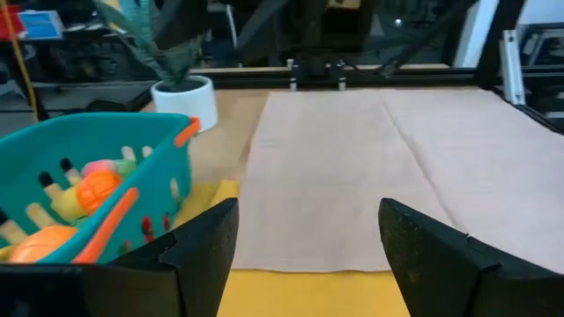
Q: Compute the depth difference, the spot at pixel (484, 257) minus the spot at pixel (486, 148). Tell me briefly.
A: Roughly -34.2 cm.
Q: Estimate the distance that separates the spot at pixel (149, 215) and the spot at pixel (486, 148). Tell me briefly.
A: Straight line: 43.9 cm.
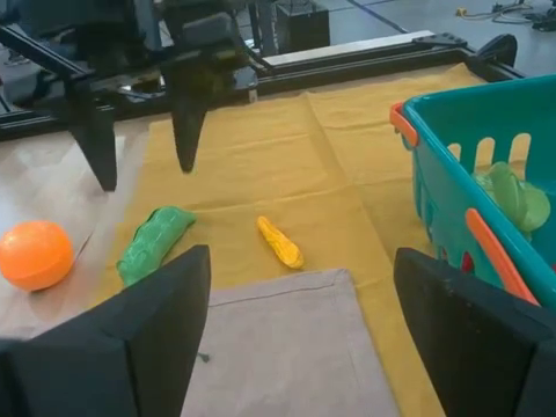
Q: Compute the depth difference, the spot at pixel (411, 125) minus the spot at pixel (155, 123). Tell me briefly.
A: Roughly -29.4 cm.
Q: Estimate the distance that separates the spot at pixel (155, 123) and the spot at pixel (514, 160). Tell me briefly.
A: Straight line: 43.2 cm.
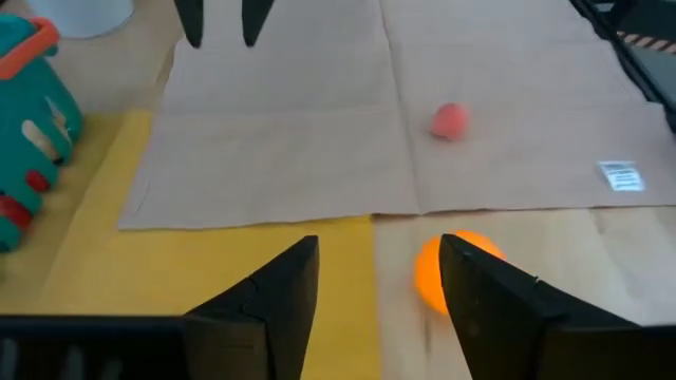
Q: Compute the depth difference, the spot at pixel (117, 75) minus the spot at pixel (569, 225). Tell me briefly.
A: Roughly 9.6 cm.
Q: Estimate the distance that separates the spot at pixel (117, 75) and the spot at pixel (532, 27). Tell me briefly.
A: Straight line: 45.6 cm.
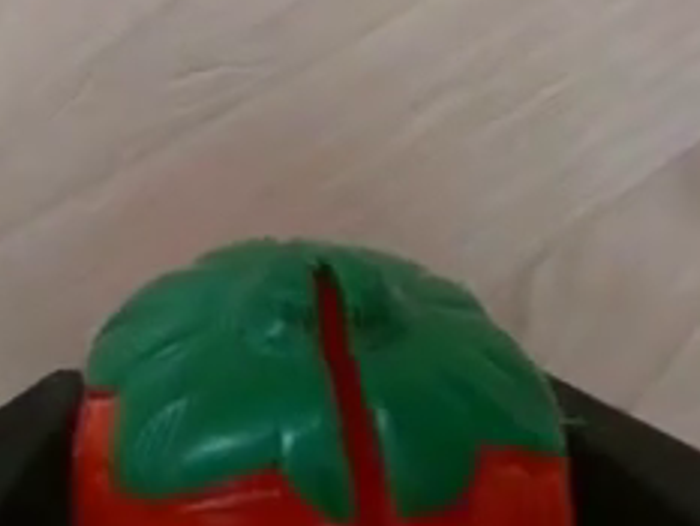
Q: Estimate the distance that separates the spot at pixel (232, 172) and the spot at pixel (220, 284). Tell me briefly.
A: Straight line: 2.6 cm.
